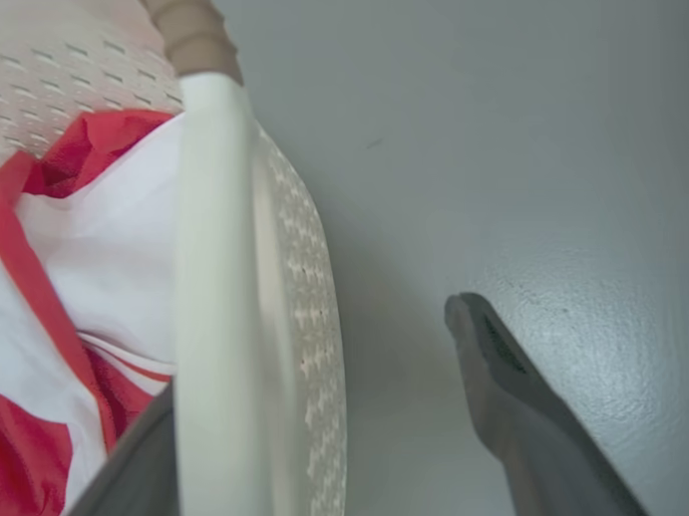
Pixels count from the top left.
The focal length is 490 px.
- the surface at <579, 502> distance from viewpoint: 6 cm
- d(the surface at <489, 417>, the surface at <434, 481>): 13 cm
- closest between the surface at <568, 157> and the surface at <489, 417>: the surface at <489, 417>
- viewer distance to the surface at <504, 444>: 8 cm
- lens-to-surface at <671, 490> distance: 18 cm
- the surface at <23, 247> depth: 16 cm
